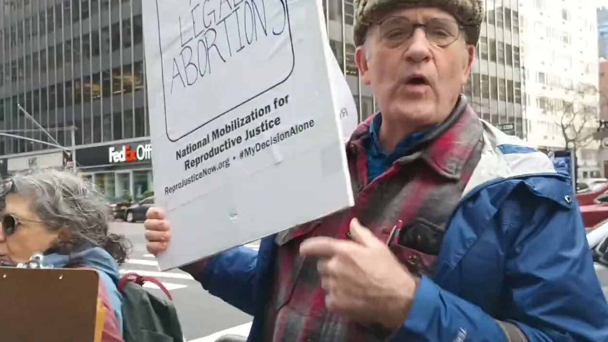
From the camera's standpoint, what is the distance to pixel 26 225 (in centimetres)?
216

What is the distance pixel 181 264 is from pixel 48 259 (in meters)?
0.78

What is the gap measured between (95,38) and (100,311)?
40944 mm

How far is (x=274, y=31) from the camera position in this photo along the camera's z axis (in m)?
1.28

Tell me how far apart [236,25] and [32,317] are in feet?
2.97

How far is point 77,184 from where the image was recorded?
7.92 feet

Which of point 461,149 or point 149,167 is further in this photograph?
point 149,167

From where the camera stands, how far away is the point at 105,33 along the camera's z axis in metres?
38.0

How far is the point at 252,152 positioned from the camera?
4.39ft

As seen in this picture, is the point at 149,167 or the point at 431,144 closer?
the point at 431,144

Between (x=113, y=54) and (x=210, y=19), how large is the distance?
38582mm

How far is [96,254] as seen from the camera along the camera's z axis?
7.21 feet

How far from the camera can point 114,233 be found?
2.55 meters

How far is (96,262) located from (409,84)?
1.44 meters

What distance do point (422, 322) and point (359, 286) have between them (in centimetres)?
14

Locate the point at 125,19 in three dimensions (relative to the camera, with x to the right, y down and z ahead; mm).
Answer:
(-11733, -9937, 36717)

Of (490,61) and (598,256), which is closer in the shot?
(598,256)

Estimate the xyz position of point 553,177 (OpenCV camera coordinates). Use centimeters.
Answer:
(55, 1, 123)

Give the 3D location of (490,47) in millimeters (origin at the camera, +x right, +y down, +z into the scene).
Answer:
(14096, -9367, 42426)

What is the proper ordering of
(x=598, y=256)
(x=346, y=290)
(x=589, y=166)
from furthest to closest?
1. (x=589, y=166)
2. (x=598, y=256)
3. (x=346, y=290)

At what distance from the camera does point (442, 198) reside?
4.26 feet

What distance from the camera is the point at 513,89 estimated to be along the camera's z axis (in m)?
45.3

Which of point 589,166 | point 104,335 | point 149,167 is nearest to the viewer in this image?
point 104,335
